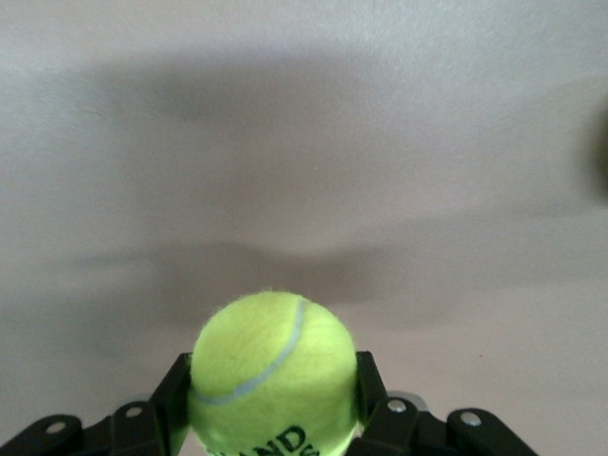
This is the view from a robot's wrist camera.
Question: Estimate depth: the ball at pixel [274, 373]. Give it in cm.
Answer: From where the picture was taken, the ball at pixel [274, 373] is about 12.0 cm away.

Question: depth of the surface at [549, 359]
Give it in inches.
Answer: In this image, the depth of the surface at [549, 359] is roughly 9.4 in.

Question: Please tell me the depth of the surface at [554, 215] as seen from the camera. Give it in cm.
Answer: The surface at [554, 215] has a depth from the camera of 19.9 cm.

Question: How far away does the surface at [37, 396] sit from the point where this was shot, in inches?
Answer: From the viewpoint of this photo, the surface at [37, 396] is 10.2 in away.

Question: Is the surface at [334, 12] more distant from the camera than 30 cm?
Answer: No

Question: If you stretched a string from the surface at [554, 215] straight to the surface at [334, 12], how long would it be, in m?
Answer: As the crow flies, the surface at [554, 215] to the surface at [334, 12] is 0.150 m.

